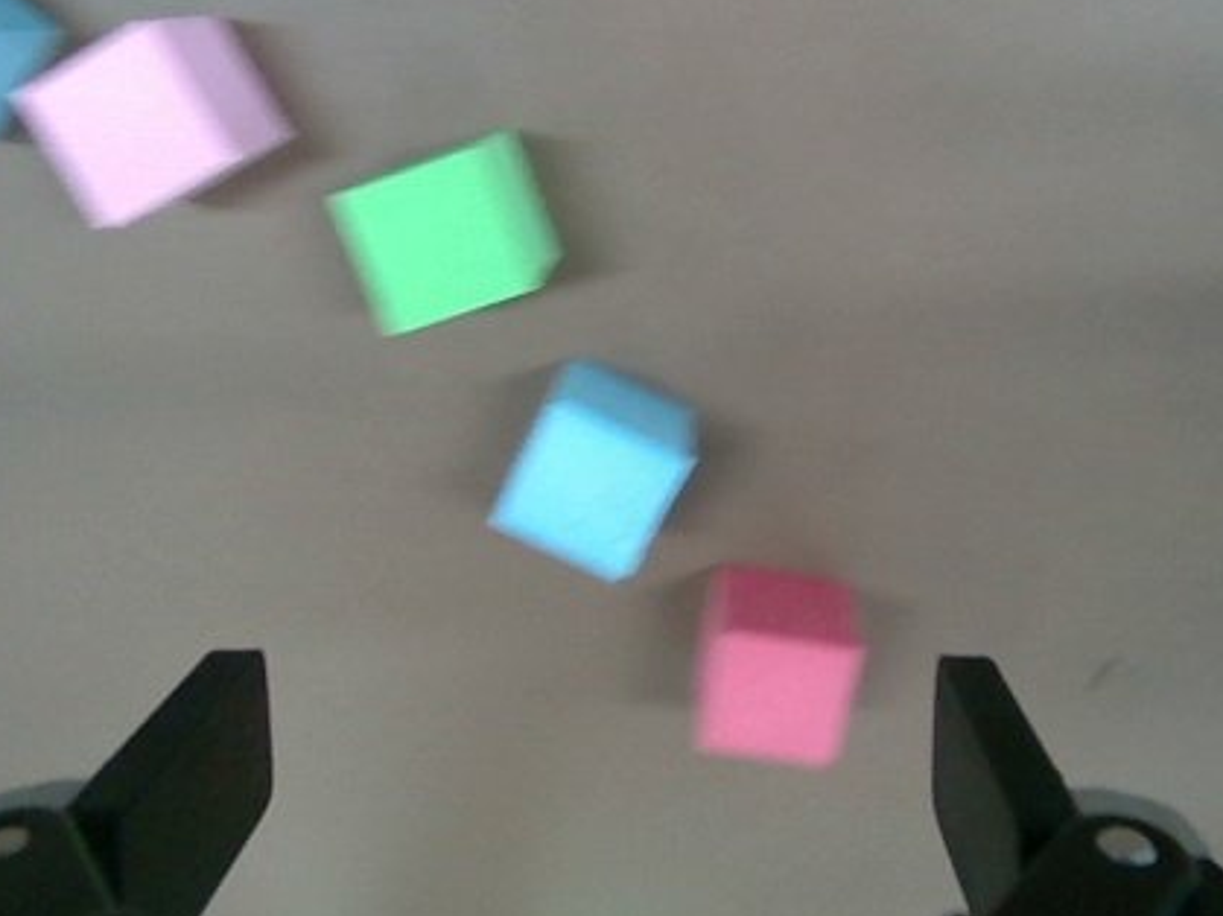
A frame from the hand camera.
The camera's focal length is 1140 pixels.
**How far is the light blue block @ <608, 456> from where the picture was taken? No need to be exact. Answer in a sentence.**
Along the camera's viewing axis, the light blue block @ <608, 456> is 46 centimeters out.

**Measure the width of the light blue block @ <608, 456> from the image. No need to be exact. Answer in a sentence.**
The physical width of the light blue block @ <608, 456> comes out to 6 centimeters.

